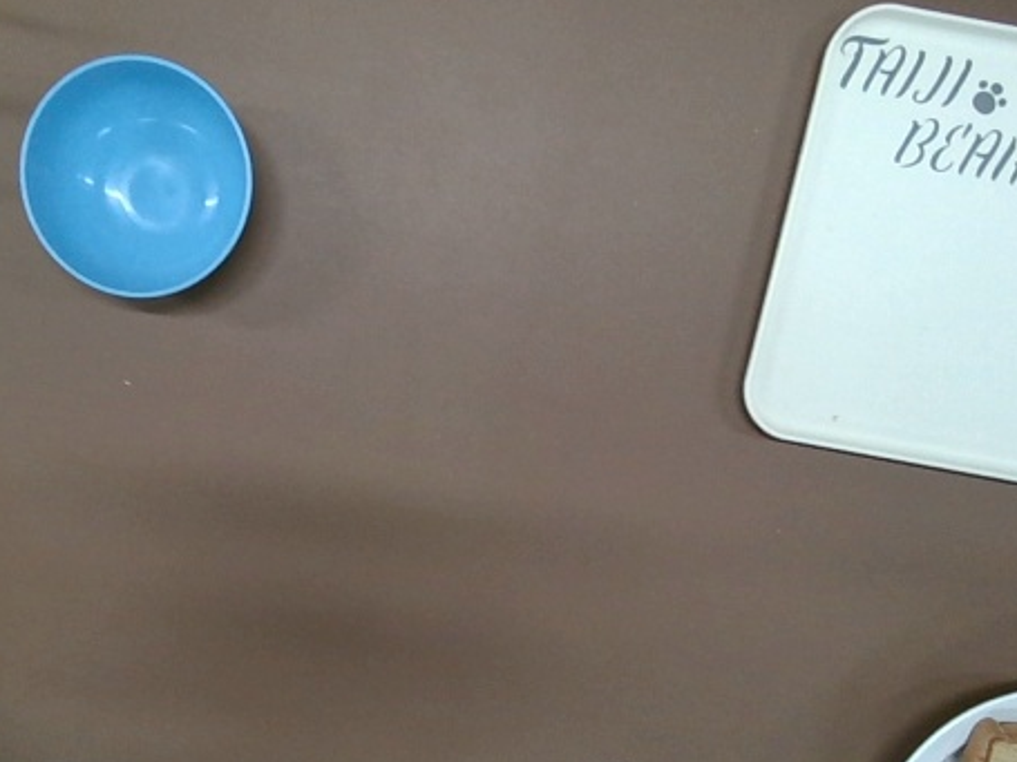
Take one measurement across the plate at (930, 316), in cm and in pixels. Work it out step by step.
Actual size ≈ 26.6 cm
Edges: (918, 462), (997, 25)
Size in the image = √((997 − 918)² + (462 − 25)²) = 444 px
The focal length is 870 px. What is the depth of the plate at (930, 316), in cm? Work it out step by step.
Depth = focal length × actual size ÷ size in the image = 870 × 26.6 ÷ 444 = 52.1 cm
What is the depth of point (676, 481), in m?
0.57
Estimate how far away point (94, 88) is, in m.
0.50
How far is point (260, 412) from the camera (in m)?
0.57
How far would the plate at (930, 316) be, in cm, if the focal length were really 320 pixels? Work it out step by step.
Depth = focal length × actual size ÷ size in the image = 320 × 26.6 ÷ 444 = 19.2 cm
